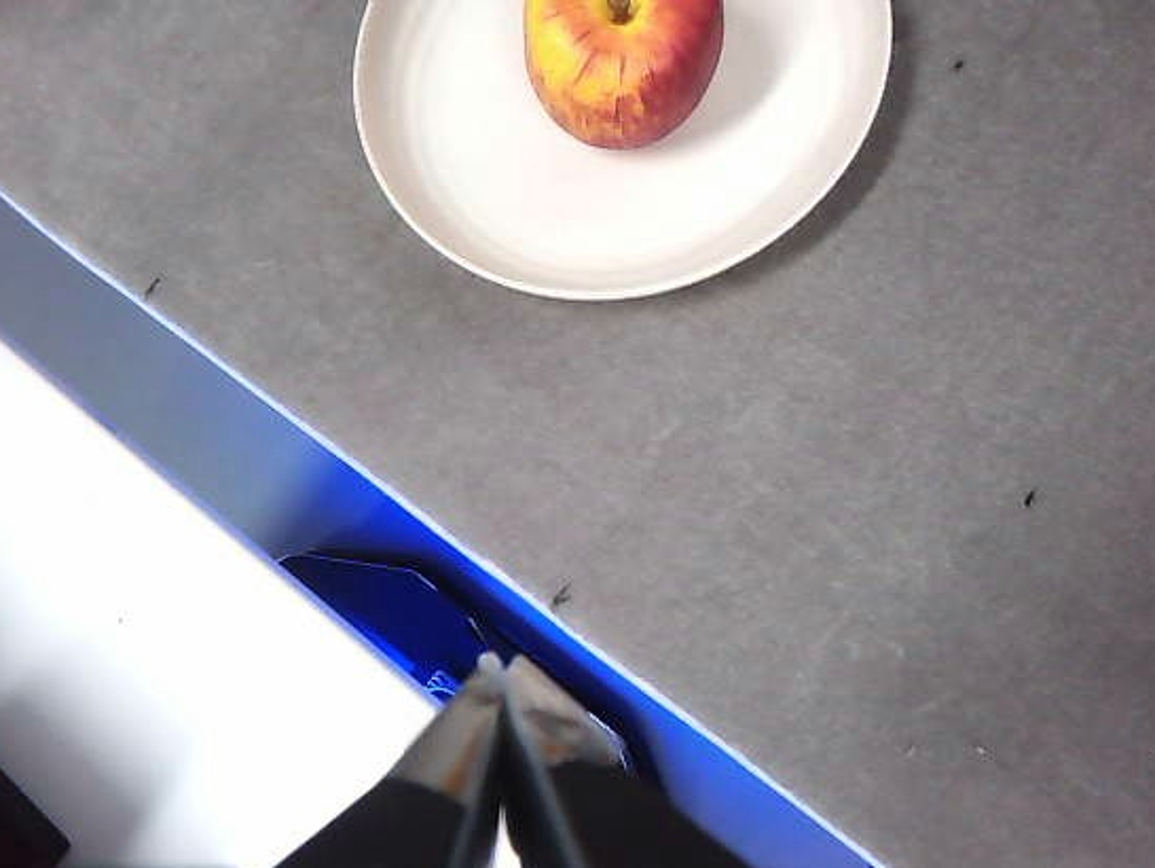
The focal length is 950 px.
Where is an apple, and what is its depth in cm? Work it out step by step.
Position in the image: (625, 62)
Edges: (527, 75), (711, 75)
Size in pixels = 711 − 527 = 184 px
Physical size ≈ 6.4 cm
Distance from the camera = focal length × physical size / size in pixels = 950 × 6.4 / 184 = 33.0 cm
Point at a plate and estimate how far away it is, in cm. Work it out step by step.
Position in the image: (512, 191)
Edges: (364, 150), (857, 150)
Size in pixels = 857 − 364 = 493 px
Physical size ≈ 18.3 cm
Distance from the camera = focal length × physical size / size in pixels = 950 × 18.3 / 493 = 35.3 cm
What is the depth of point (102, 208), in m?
0.42
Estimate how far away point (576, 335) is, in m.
0.37
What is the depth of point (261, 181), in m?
0.41
